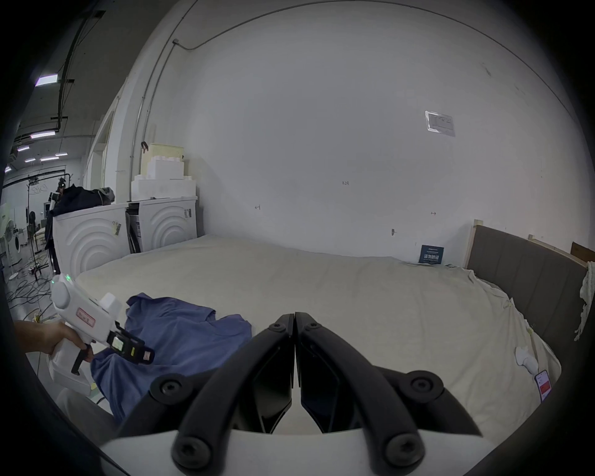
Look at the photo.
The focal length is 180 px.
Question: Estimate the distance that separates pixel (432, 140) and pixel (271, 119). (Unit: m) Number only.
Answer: 1.150

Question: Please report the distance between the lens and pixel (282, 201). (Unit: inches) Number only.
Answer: 48.7

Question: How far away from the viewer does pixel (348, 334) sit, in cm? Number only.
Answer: 41.3

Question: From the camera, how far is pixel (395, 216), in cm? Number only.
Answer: 100.6

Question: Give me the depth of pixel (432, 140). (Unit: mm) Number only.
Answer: 807

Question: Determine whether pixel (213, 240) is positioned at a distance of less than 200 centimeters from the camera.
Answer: yes

